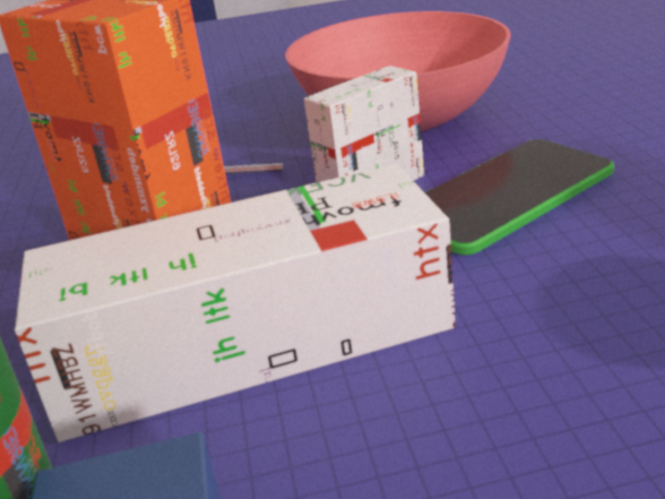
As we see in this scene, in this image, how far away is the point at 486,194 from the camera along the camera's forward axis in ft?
1.698

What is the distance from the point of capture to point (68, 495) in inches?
11.20

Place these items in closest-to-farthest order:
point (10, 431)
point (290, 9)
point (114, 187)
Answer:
1. point (10, 431)
2. point (114, 187)
3. point (290, 9)

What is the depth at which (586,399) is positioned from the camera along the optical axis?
354mm

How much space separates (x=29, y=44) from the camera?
44.4 centimetres

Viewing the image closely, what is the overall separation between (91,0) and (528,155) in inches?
12.16

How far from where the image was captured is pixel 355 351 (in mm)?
399

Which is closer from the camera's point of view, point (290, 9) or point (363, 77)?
point (363, 77)

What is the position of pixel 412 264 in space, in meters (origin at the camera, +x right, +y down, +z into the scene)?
(0.039, 0.007, 0.384)

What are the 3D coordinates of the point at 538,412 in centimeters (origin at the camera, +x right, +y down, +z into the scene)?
(9.2, 7.3, 35.1)

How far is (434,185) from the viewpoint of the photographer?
0.557m

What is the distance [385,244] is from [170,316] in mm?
104

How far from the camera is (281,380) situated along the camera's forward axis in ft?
1.289

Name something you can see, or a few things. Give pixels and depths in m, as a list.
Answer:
- phone (514, 191): 0.516 m
- box (118, 106): 0.426 m
- bowl (407, 50): 0.725 m

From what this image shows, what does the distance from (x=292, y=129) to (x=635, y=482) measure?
446 millimetres

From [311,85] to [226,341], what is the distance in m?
0.292

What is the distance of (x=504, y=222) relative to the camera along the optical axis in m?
0.483

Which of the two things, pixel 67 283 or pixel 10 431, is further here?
pixel 67 283
